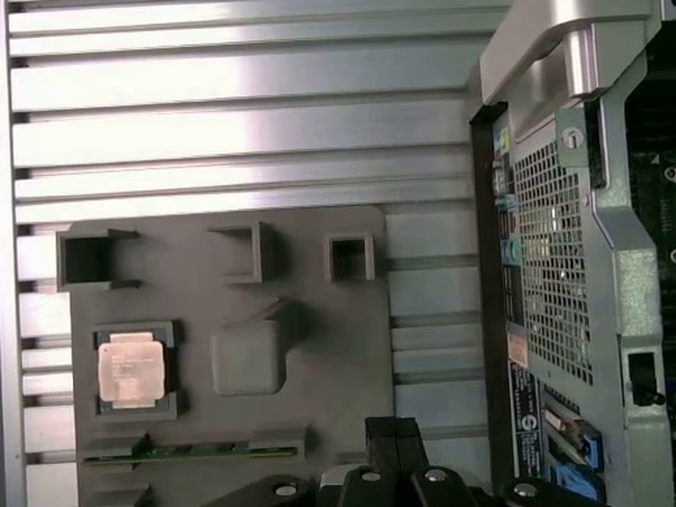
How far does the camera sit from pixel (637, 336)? 19 centimetres
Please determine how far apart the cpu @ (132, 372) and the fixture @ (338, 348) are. 14 centimetres
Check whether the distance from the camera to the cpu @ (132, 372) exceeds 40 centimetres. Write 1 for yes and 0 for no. 0
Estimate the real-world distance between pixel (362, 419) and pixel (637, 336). 21 centimetres
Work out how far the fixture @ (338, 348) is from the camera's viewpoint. 36 centimetres
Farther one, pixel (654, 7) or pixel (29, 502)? Pixel (29, 502)
